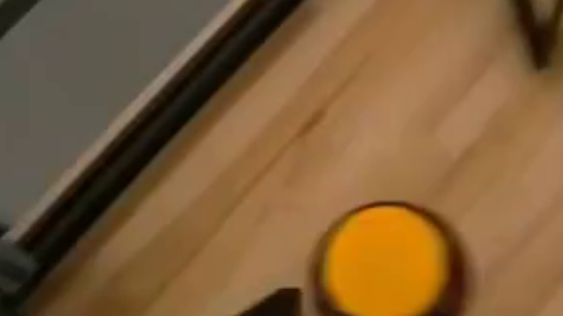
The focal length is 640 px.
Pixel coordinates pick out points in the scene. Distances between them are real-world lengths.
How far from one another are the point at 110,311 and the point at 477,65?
0.276 m

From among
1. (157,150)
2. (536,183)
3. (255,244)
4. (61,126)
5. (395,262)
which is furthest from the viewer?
(61,126)

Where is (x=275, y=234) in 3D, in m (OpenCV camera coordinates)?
(-0.002, 0.047, 0.396)

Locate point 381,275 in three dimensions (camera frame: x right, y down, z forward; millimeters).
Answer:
(38, 45, 238)

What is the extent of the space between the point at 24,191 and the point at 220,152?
115.3cm

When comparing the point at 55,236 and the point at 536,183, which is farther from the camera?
the point at 55,236

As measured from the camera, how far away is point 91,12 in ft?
5.207

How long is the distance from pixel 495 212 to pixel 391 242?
153mm

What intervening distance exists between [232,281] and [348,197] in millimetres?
87

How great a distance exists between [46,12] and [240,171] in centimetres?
134.4

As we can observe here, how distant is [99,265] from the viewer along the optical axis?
1.363 ft

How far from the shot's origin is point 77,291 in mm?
413

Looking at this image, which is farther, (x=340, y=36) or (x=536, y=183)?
(x=340, y=36)

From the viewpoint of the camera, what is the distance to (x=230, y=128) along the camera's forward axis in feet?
1.404

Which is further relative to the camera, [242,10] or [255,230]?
[242,10]

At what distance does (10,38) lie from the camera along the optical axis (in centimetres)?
161.1

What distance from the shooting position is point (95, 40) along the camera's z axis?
5.113 ft

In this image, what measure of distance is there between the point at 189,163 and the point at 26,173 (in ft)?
3.787

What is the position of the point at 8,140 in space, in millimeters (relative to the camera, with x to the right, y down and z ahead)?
(-582, -33, 1515)

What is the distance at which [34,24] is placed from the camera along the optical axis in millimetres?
1610

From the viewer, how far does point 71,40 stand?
5.155 ft

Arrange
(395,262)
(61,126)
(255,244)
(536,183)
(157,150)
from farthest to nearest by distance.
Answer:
(61,126) → (157,150) → (255,244) → (536,183) → (395,262)

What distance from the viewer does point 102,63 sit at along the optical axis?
153.2 cm
